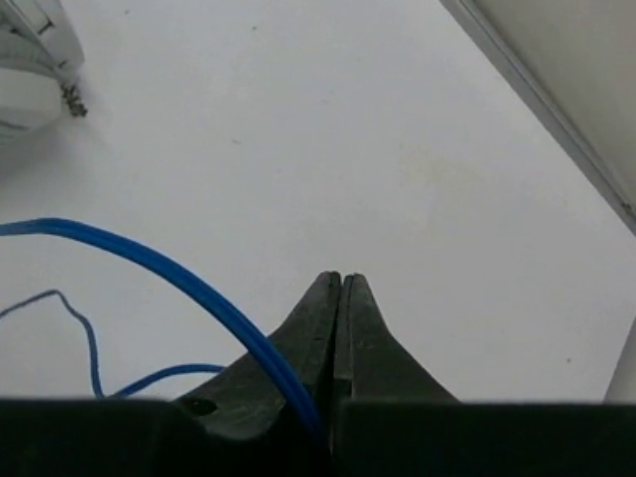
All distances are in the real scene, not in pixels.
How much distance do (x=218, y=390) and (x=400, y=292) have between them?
46.7 cm

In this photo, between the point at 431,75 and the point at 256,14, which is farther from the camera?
the point at 431,75

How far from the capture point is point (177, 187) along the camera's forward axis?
1.508 feet

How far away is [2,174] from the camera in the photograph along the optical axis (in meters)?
0.41

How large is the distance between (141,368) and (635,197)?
1.887ft

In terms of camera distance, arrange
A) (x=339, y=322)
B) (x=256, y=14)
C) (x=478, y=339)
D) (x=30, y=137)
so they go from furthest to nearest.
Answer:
(x=478, y=339), (x=256, y=14), (x=30, y=137), (x=339, y=322)

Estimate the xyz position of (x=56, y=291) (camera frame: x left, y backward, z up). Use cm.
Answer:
(16.1, -41.6, -3.2)

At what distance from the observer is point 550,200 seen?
0.65 metres

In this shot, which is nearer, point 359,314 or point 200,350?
point 359,314

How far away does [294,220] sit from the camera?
1.645 feet

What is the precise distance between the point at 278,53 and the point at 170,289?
0.662 ft

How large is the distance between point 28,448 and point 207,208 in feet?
1.45

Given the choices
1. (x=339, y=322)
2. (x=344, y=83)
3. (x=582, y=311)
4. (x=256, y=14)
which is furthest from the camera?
(x=582, y=311)

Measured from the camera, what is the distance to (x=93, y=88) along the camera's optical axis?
439 mm

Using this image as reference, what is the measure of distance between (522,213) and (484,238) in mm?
59

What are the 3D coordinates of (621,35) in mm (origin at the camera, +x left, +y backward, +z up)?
(-283, -573, 189)

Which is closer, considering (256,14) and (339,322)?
(339,322)

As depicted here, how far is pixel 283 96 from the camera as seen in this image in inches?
19.98

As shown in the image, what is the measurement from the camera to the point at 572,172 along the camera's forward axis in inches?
26.34

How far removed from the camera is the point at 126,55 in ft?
1.48

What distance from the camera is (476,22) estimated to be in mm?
628

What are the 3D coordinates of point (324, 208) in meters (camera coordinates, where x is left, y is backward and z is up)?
(-0.006, -0.515, 0.024)
